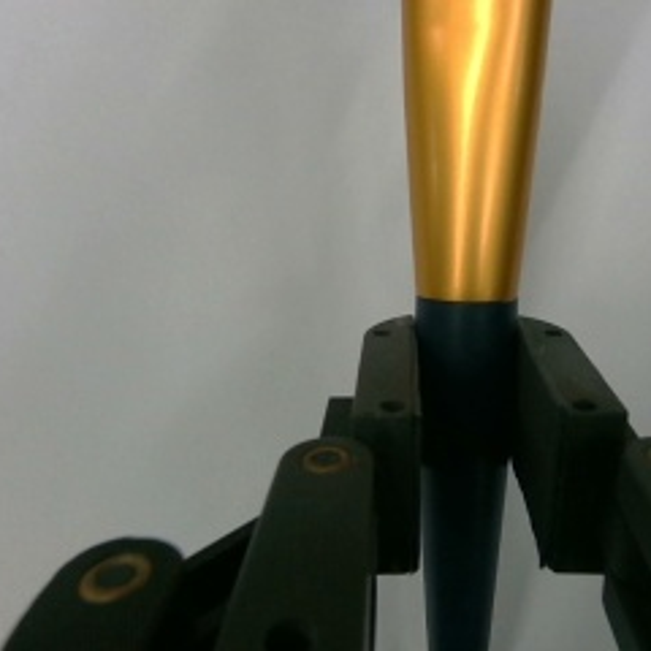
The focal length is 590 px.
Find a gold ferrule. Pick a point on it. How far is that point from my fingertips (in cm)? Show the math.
Where the fingertips would meet: at (465, 364), depth ≈ 11.4 cm
Gold ferrule: at (473, 39), depth ≈ 7.6 cm
Forward = object depth − fingertip depth = 7.6 − 11.4 = -3.8 cm
Right of the fingertips ≈ -0.2 cm
Down from the fingertips ≈ -4.5 cm
Straight-line distance = √(forward² + right² + down²) = √((-3.8)² + (-0.2)² + (-4.5)²) = 5.9 cm
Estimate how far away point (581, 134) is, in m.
0.152
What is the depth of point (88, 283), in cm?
15.4
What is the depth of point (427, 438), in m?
0.093
